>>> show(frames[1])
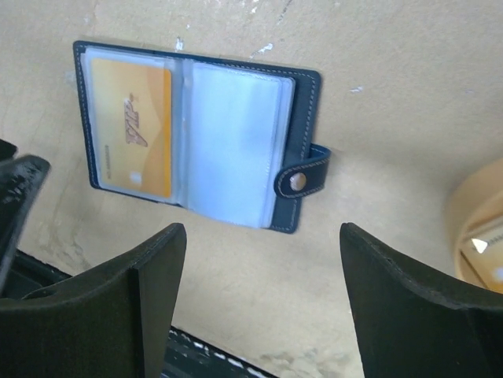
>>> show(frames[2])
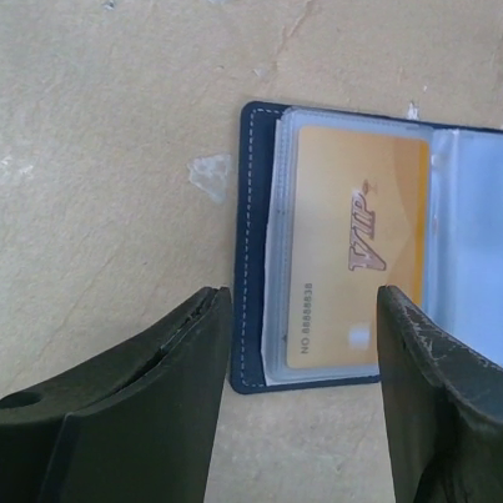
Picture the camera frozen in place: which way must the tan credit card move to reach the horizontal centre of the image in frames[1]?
right
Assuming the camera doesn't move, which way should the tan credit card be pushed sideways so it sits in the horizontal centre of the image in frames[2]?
left
